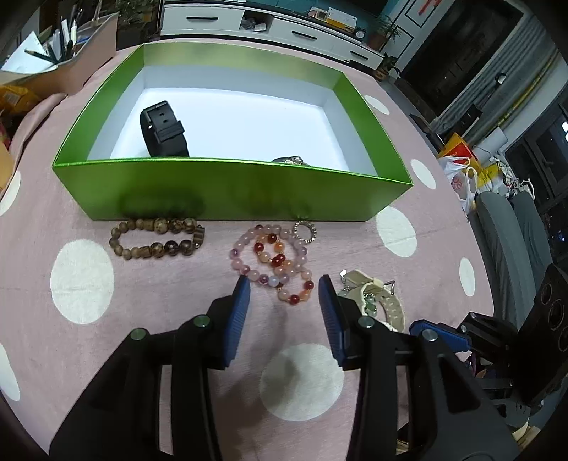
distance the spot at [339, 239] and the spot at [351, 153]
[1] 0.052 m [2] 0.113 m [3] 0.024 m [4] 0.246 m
[2] 0.113 m
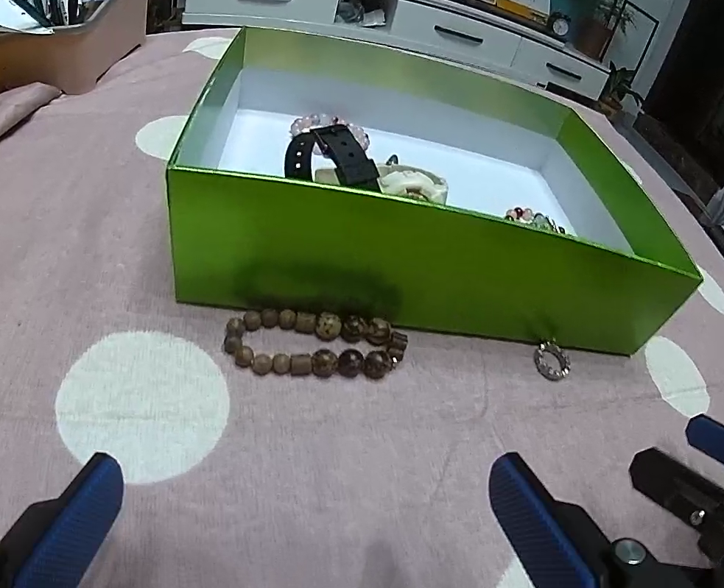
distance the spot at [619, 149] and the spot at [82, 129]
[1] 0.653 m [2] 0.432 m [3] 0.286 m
[1] 0.653 m
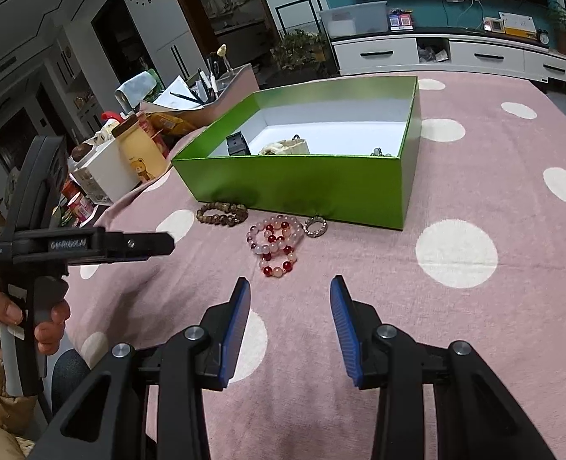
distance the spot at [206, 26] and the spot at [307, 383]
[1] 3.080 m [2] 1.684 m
[1] 3.080 m
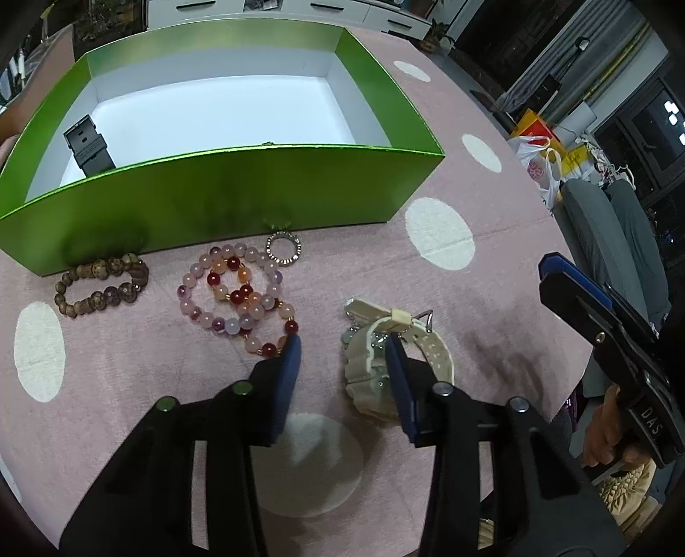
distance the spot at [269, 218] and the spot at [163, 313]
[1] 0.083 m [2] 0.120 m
[1] 0.083 m
